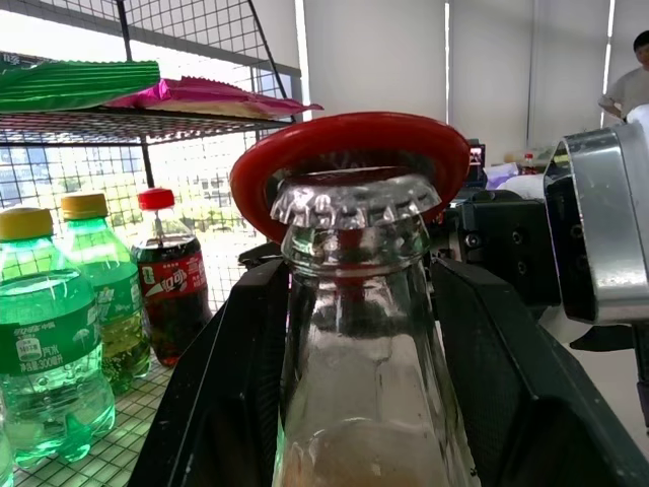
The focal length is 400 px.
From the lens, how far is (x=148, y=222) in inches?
13.59

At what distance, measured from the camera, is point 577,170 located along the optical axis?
9.1 centimetres

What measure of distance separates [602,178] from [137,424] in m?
0.314

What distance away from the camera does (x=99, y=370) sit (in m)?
0.266

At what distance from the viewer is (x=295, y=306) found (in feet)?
0.298

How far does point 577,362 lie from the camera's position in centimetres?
7.4

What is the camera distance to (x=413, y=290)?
88mm

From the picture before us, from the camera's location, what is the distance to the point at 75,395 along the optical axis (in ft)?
0.813

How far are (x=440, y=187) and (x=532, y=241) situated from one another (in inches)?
2.04

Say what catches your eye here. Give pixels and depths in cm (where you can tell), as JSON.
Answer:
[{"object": "glass bottle", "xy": [360, 336]}, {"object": "red bottle opener", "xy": [350, 152]}, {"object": "crown cap", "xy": [350, 202], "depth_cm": 7.4}]

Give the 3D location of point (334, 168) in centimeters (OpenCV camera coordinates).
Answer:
(0.2, -1.6, 8.4)

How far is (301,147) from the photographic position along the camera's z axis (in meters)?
0.079

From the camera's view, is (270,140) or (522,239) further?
(522,239)

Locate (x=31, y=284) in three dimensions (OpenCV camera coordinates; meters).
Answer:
(-0.169, 0.022, 0.230)

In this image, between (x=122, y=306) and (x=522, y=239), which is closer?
(x=522, y=239)

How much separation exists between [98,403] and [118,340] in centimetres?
5.6

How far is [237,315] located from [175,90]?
140 millimetres

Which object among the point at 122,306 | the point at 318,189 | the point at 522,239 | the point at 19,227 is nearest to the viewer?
the point at 318,189
